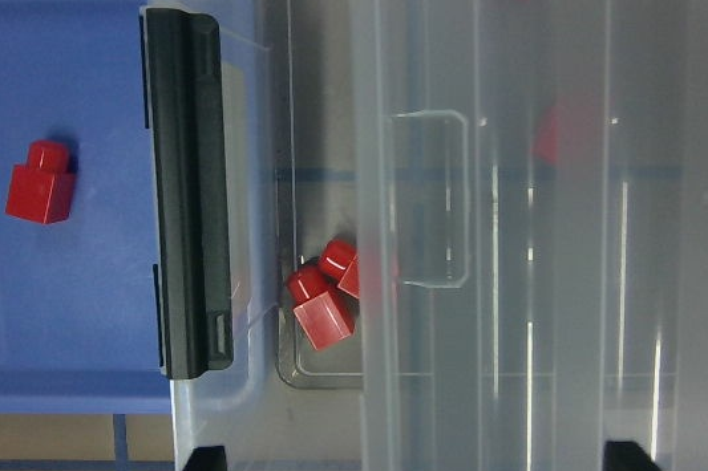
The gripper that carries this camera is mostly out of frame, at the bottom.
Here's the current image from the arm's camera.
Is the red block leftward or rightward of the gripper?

left

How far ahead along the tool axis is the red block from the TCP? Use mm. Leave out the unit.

293

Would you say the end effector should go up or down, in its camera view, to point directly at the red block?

up

